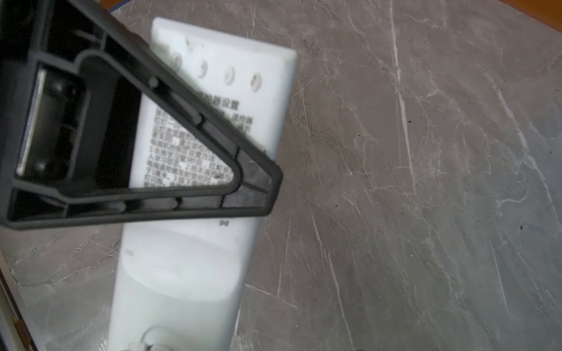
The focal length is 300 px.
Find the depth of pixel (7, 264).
28.9 cm
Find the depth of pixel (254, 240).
10.5 cm
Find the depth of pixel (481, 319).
29.2 cm
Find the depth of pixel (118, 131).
10.0 cm
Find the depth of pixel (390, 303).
29.3 cm
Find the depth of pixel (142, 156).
9.7 cm
